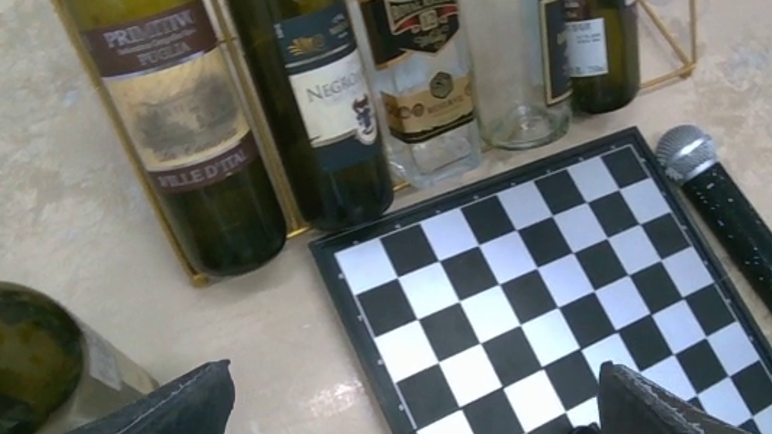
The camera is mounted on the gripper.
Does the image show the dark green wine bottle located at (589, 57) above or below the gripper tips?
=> Above
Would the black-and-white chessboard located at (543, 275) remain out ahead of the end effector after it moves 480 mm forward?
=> Nope
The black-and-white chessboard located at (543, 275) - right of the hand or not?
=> Yep
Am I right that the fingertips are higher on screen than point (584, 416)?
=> Yep
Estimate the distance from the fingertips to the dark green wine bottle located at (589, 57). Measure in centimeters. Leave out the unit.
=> 42.9
